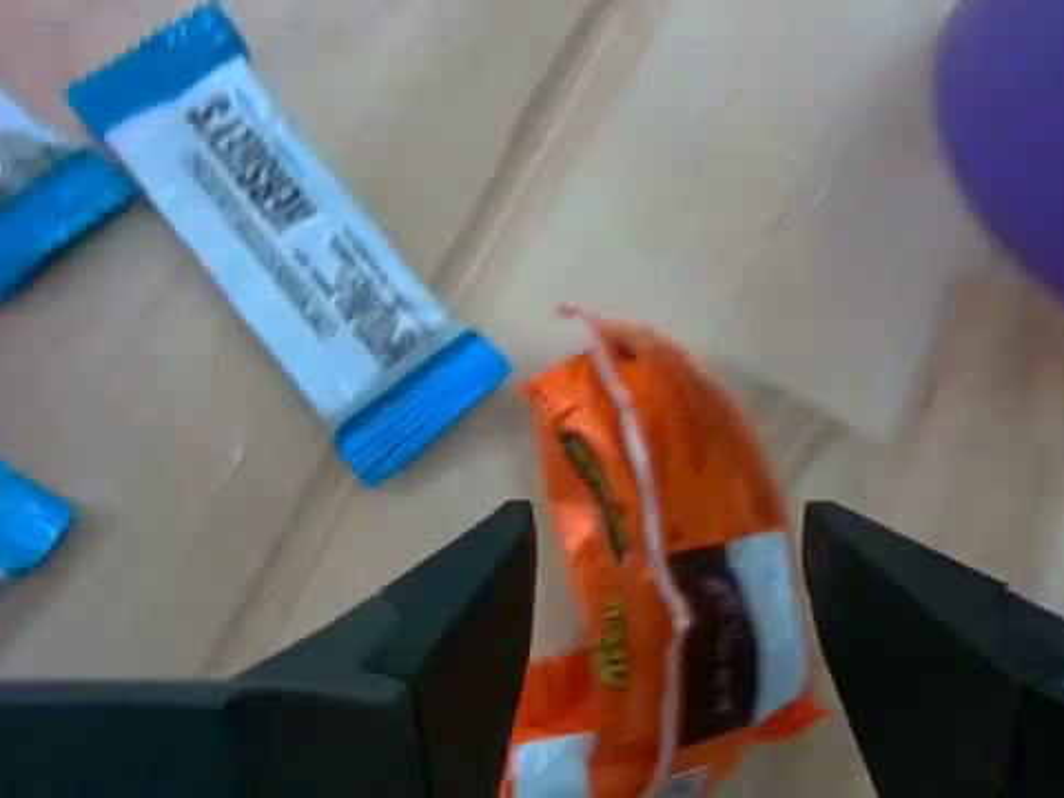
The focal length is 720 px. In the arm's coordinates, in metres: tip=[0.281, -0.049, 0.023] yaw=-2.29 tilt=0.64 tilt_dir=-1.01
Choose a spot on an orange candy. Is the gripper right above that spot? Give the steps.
Orange candy: at (655, 579)
Going straight down, the gripper lands at: (669, 531)
Offset right in the picture ≈ -0.003 m
Offset up in the picture ≈ -0.008 m
Picture right, in the arm's axes = (cos(yaw), sin(yaw)) = (cos(-2.29), sin(-2.29)) = (-0.659, -0.752)
Picture up, in the arm's axes = (-sin(yaw), cos(yaw)) = (0.752, -0.659)
Move = offset right × picture right + offset up × picture up = -0.003 × (-0.659, -0.752) + (-0.008) × (0.752, -0.659) = (-0.004, 0.008) m
New position = tip + move = (0.281, -0.049) + (-0.004, 0.008) = (0.277, -0.041) m
Distance to move = √((-0.004)² + 0.008²) = 0.009 m
Lined up (within 0.02 m)? 0.009 < 0.02, so yes
